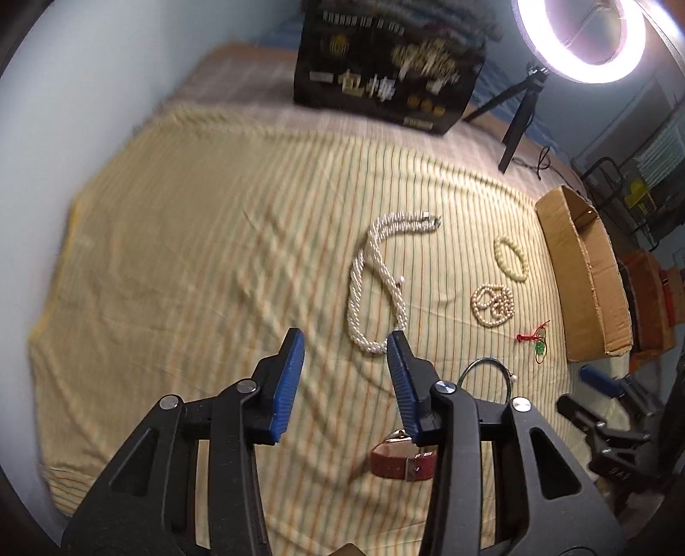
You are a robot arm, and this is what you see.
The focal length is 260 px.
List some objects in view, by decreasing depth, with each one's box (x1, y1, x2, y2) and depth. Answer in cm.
- white pearl necklace: [494, 236, 529, 283]; 26.3 cm
- black tripod: [464, 66, 548, 173]; 24.8 cm
- white pearl necklace: [347, 213, 441, 354]; 24.8 cm
- white pearl necklace: [471, 284, 515, 328]; 24.2 cm

